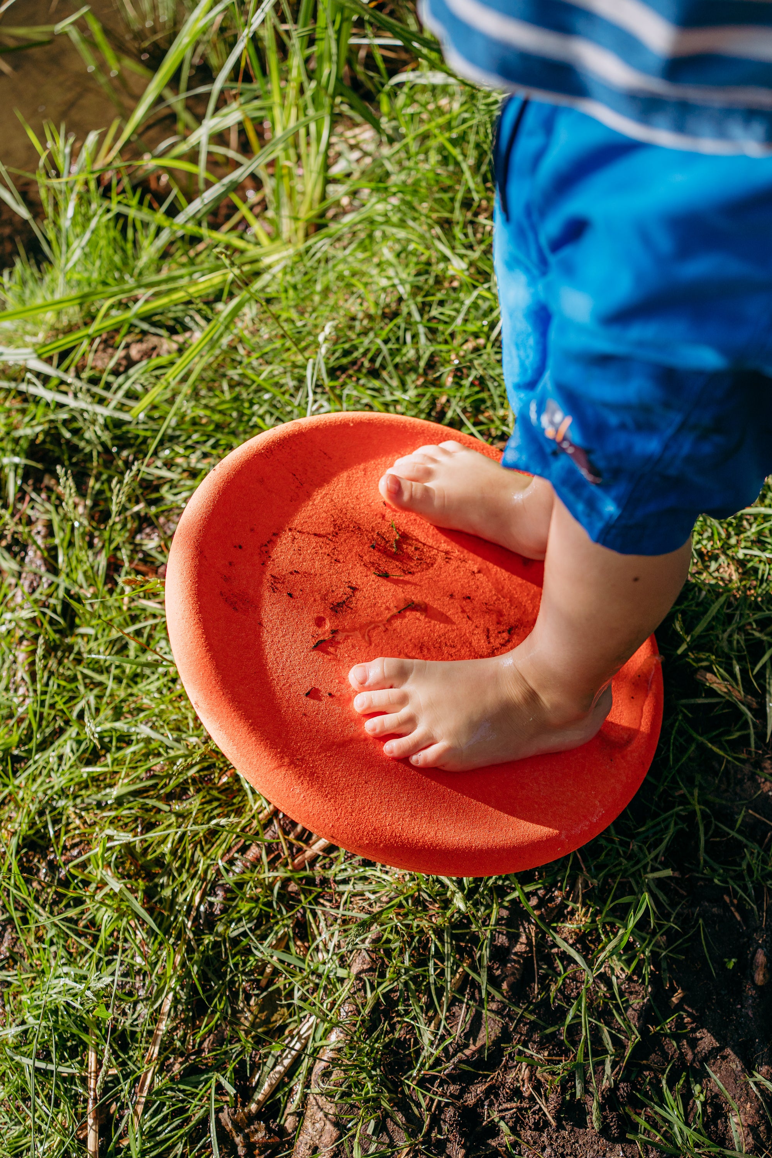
Prompt: What's the round orange disc at x=350, y=603's width?
Response: 28.0 centimeters

Prompt: Find the distance between the round orange disc at x=350, y=603 and the camera.
Response: 52.9 centimeters

